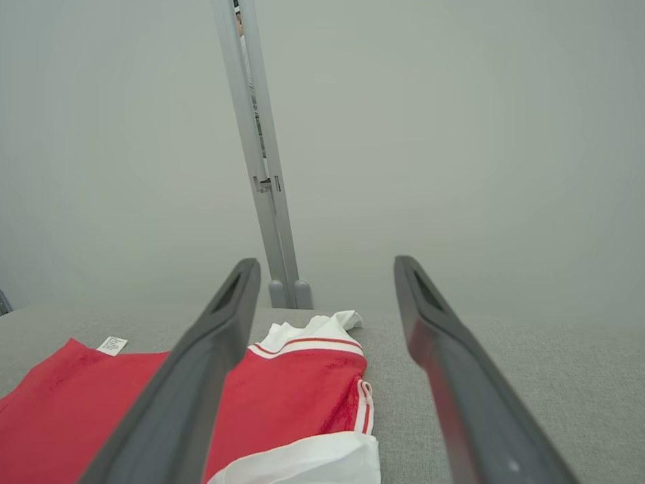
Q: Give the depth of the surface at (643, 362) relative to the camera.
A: The depth of the surface at (643, 362) is 0.343 m.
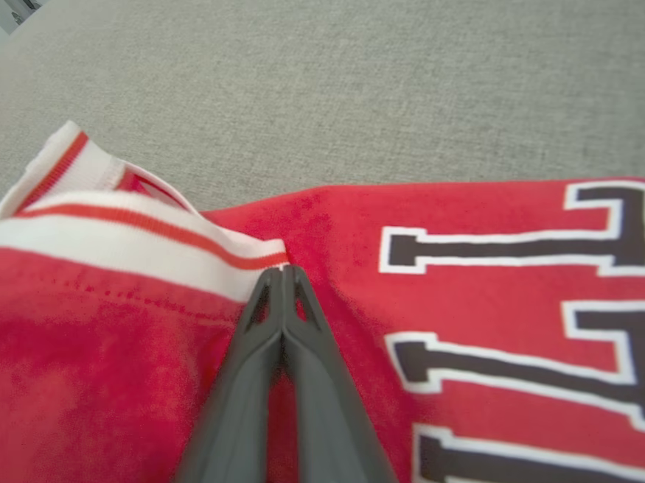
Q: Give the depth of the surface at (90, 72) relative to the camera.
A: The depth of the surface at (90, 72) is 0.262 m.
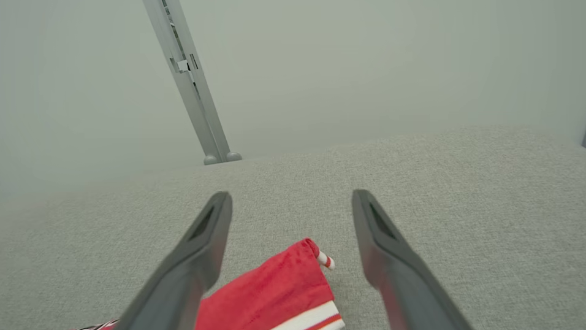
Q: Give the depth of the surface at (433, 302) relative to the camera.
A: The depth of the surface at (433, 302) is 0.067 m.
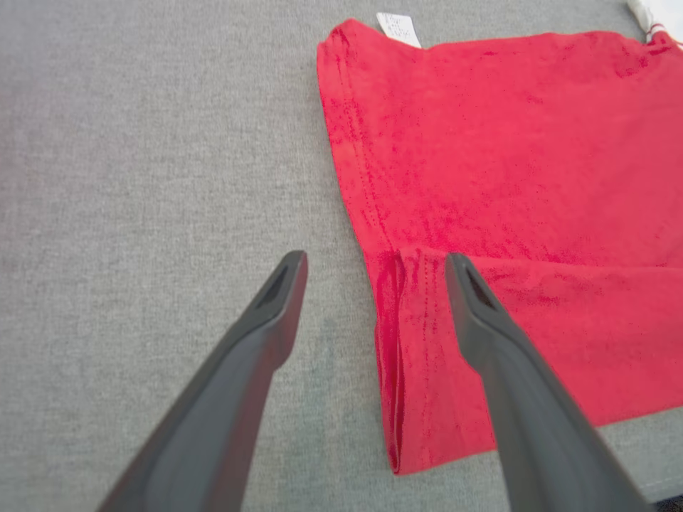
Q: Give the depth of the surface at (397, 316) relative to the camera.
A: The depth of the surface at (397, 316) is 0.157 m.
